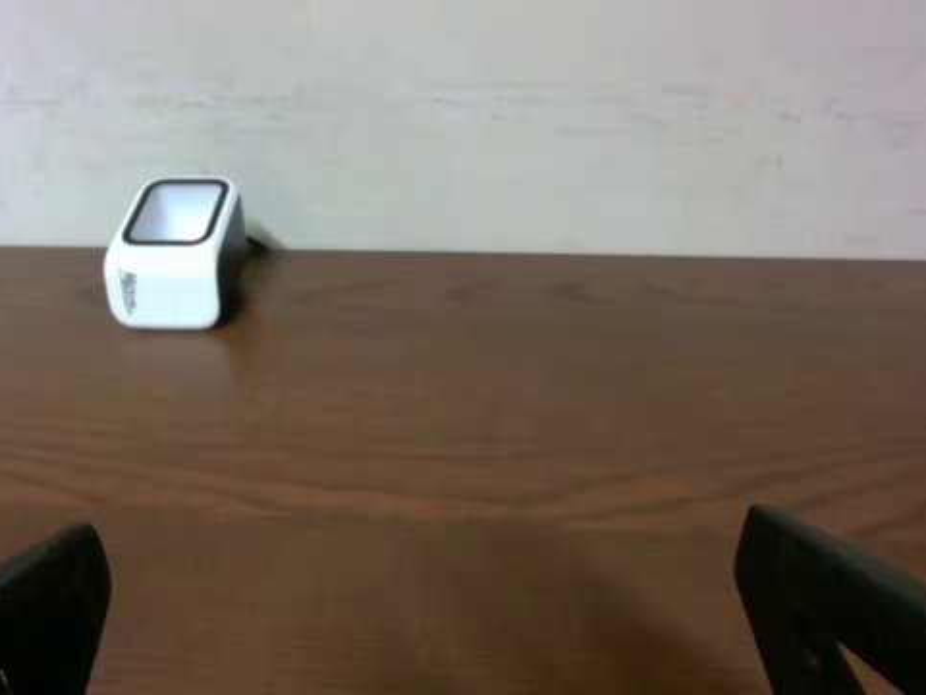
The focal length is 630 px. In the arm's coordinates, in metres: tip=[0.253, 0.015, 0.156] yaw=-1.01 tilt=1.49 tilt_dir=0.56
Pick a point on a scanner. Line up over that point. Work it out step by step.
Scanner: pixel (174, 251)
Spot straight below the gripper: below the picture
Error right in the picture ≈ -0.179 m
Error up in the picture ≈ 0.369 m
Picture right, in the arm's axes = (cos(yaw), sin(yaw)) = (cos(-1.01), sin(-1.01)) = (0.532, -0.847)
Picture up, in the arm's axes = (-sin(yaw), cos(yaw)) = (0.847, 0.532)
Move = error right · picture right + error up · picture up = -0.179 · (0.532, -0.847) + 0.369 · (0.847, 0.532) = (0.217, 0.348) m
Goal = tip + move = (0.253, 0.015) + (0.217, 0.348) = (0.470, 0.363) m
Length of the move = √(0.217² + 0.348²) = 0.410 m
Lined up already (within 0.02 m)? 0.410 ≥ 0.02, so no
